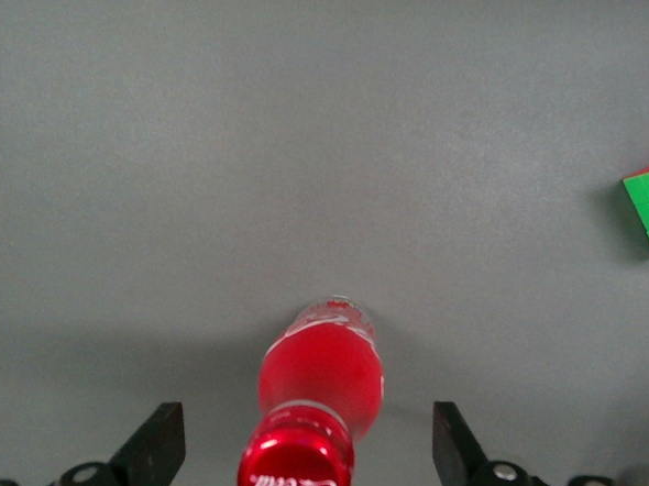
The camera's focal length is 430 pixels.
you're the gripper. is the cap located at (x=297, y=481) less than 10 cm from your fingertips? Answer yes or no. yes
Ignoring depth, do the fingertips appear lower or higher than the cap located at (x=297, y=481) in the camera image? higher
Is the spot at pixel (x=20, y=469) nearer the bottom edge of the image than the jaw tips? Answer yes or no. yes
